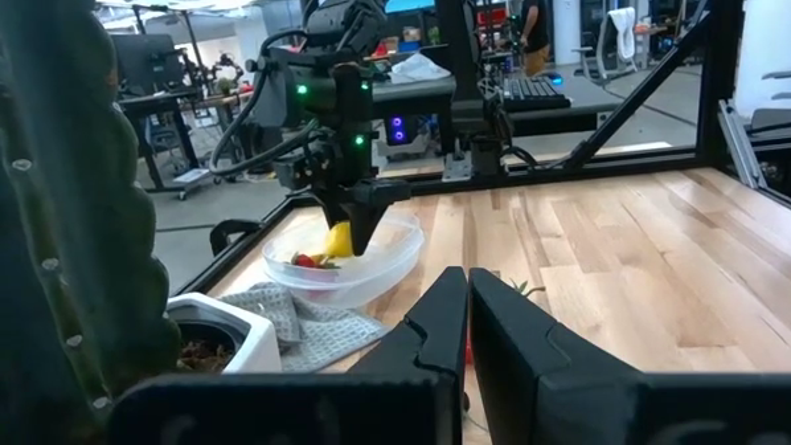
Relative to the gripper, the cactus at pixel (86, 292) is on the left.
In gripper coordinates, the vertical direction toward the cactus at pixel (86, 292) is down.
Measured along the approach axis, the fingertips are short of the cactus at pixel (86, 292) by 3.2 centimeters.
